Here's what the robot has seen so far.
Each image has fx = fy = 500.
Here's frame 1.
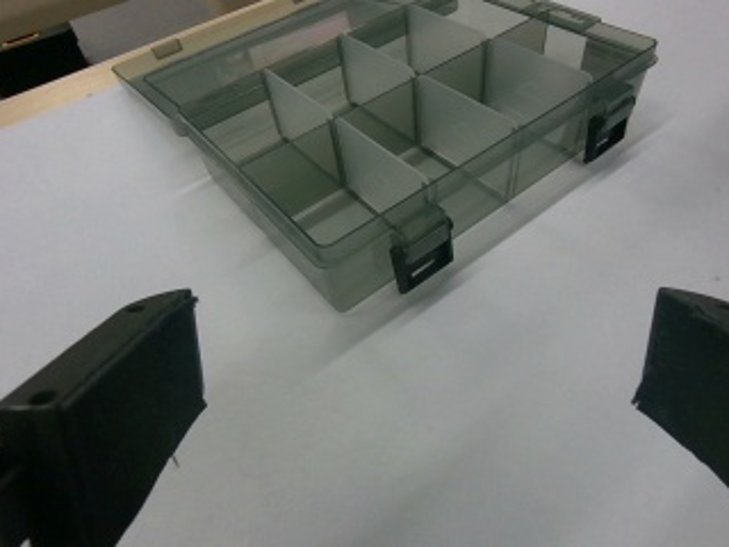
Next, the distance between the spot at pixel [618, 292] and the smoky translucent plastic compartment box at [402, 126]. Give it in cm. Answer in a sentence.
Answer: It comes to 12.7 cm.
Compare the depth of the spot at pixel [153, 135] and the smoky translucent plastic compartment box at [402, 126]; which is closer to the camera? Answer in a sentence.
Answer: Pretty sure it's the smoky translucent plastic compartment box at [402, 126].
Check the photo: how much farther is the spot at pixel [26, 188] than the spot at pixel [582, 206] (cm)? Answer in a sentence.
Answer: It's 5.9 cm deeper.
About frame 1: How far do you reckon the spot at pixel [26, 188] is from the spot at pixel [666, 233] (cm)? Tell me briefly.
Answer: Straight line: 33.3 cm.
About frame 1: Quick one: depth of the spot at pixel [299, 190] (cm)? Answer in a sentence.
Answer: That's 22.8 cm.
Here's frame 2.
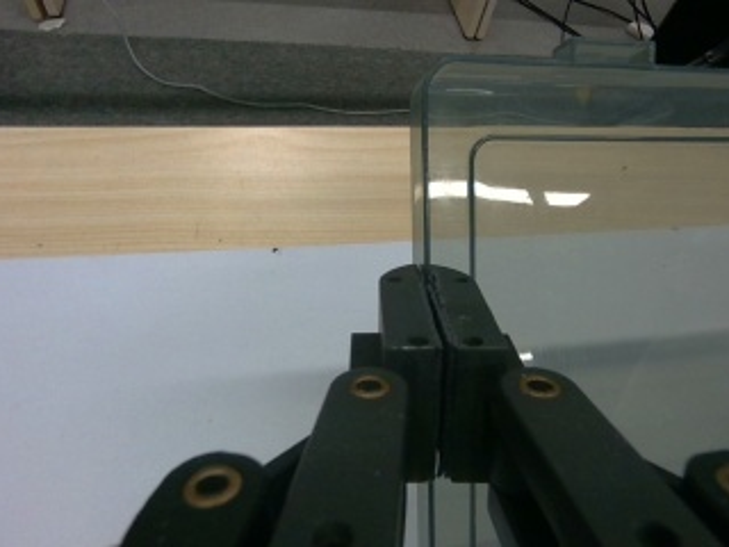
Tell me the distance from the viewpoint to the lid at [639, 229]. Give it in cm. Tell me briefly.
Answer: Around 17.9 cm.
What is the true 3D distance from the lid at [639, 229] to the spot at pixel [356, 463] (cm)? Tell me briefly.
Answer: Roughly 16.4 cm in a straight line.
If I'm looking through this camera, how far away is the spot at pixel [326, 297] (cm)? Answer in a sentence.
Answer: I'd say 26.9 cm.
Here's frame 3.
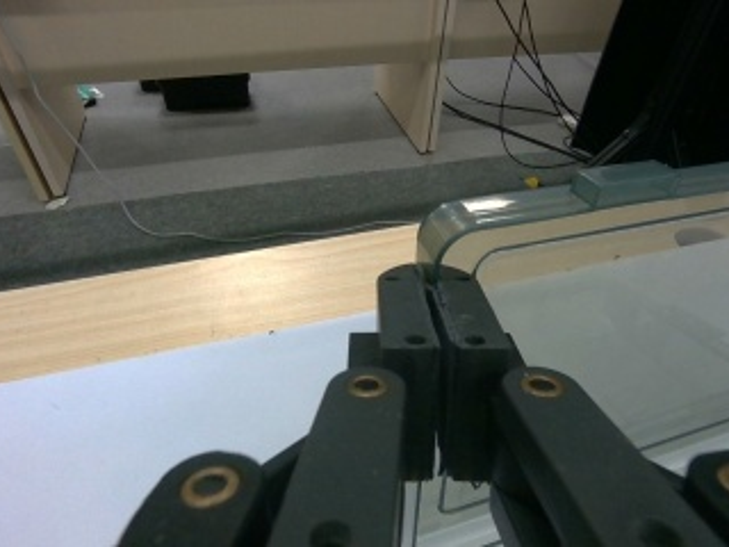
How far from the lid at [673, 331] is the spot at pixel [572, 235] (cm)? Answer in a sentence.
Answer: The distance is about 8.2 cm.
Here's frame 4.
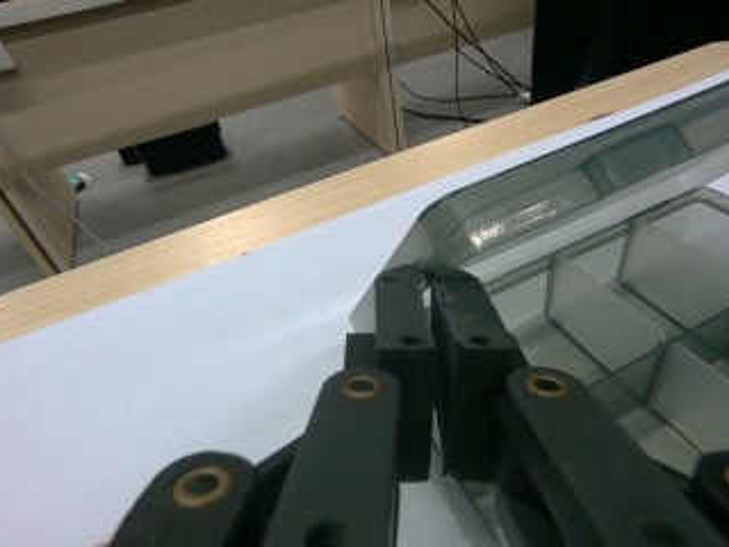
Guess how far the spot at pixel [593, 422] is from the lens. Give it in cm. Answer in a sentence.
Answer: It's 6.1 cm away.
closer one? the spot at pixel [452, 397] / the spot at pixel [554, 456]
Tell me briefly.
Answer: Going with the spot at pixel [554, 456].
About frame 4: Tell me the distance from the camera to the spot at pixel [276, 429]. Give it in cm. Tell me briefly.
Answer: Around 26.0 cm.
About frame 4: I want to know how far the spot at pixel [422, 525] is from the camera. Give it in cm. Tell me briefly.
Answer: About 20.1 cm from the camera.
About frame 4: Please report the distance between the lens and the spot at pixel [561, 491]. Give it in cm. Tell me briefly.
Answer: Maybe 5.2 cm.
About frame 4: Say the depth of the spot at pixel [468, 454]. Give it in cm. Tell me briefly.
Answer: 7.8 cm or so.
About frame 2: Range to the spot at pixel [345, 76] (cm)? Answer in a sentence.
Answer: Its depth is about 139.8 cm.
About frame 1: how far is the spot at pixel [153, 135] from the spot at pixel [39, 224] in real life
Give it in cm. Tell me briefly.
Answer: Somewhere around 8.3 cm.
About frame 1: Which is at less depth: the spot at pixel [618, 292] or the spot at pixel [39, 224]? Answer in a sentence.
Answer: The spot at pixel [618, 292] is nearer the lens.
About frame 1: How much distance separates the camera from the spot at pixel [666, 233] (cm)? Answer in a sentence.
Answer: Its depth is about 21.0 cm.
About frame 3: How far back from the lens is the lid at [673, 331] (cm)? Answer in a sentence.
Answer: The camera is 17.9 cm from the lid at [673, 331].
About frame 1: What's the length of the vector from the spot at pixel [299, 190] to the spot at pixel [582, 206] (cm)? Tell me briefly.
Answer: Just about 13.1 cm.
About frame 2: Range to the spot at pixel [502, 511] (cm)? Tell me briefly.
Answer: Around 7.1 cm.
